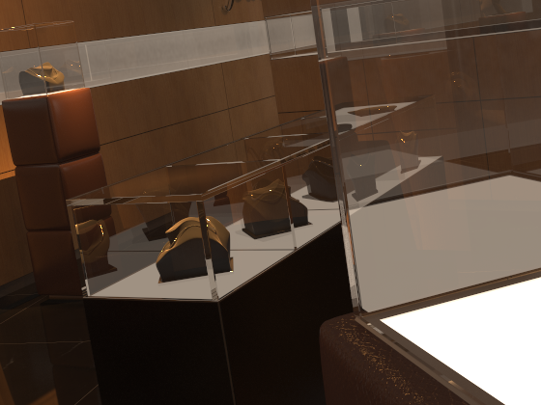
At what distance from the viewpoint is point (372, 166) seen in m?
0.58

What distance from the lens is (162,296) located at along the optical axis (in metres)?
3.07

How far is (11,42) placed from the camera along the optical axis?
6.08m

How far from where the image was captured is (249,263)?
3136mm

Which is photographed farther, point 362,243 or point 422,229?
point 362,243

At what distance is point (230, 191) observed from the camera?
120 inches

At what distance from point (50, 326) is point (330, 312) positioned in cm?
277

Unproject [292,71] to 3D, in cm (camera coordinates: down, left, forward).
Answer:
(-123, -20, 797)

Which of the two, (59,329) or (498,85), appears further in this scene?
(59,329)

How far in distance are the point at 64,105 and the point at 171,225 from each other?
3424 millimetres

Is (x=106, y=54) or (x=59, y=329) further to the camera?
(x=106, y=54)

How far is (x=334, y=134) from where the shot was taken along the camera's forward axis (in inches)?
25.2

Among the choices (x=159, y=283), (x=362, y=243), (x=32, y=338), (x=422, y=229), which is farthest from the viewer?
(x=32, y=338)

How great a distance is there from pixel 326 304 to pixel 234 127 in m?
6.10

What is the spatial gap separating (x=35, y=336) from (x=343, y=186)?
17.5 feet

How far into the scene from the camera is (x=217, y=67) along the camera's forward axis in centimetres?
931

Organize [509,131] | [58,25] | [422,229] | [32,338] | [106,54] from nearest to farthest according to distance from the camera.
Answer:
[509,131], [422,229], [32,338], [58,25], [106,54]

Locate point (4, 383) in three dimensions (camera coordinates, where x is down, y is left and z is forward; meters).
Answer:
(1.00, 1.48, 4.94)

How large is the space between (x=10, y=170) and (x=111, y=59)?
1592 mm

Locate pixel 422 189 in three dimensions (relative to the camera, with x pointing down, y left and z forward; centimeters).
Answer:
(-1, -9, 51)

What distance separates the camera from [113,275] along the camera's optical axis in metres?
3.16

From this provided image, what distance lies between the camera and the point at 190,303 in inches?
118

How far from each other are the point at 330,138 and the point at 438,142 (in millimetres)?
177
